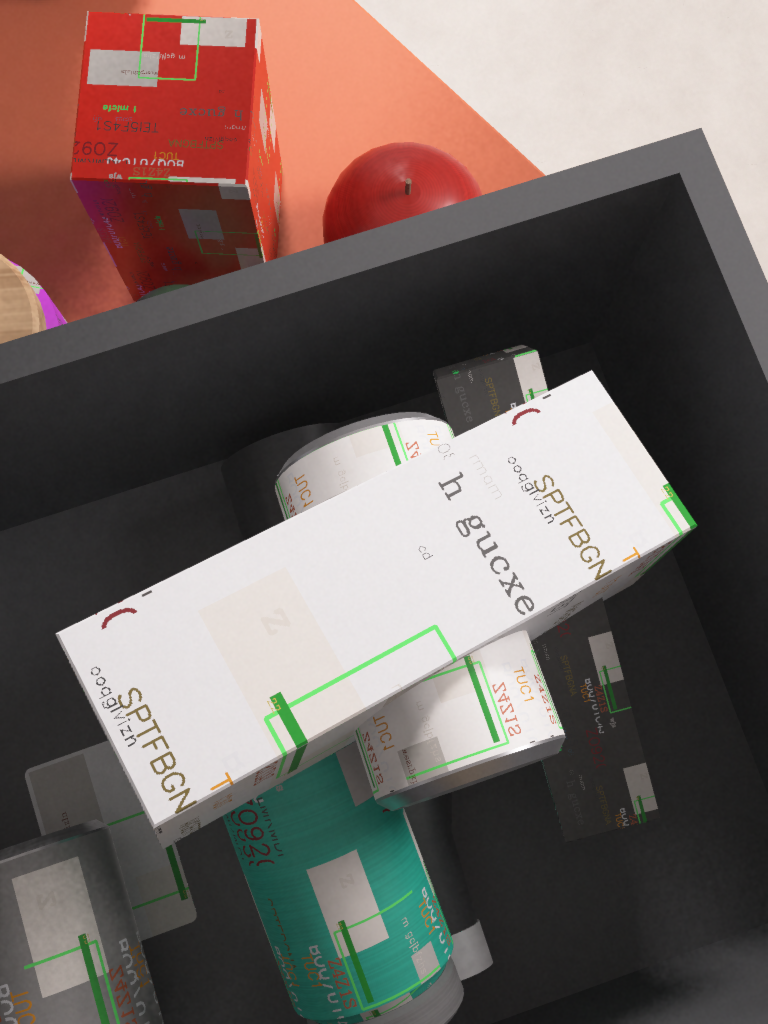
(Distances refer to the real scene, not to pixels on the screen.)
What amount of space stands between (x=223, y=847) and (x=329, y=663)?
0.197 meters

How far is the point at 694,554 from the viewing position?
1.682 ft

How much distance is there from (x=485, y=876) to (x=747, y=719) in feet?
0.439

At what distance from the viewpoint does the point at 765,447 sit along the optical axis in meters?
0.402

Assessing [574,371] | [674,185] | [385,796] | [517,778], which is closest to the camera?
[385,796]

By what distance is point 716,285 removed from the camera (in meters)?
0.399

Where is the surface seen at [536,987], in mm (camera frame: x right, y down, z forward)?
(65, 204, 503)

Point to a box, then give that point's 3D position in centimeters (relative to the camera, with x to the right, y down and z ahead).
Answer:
(177,146), at (-7.9, -14.1, 45.0)

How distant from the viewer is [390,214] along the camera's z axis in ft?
1.652

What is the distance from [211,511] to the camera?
54.4 cm

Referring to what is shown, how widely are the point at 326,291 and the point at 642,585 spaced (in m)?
0.226

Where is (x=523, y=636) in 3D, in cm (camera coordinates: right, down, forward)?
(4.6, 4.1, 38.4)

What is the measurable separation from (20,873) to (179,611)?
0.162m

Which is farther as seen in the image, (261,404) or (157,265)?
(157,265)

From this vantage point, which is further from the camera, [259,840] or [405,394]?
[405,394]

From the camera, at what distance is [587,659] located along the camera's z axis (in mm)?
433

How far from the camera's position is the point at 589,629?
1.414 feet

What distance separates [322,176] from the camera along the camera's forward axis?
0.582m
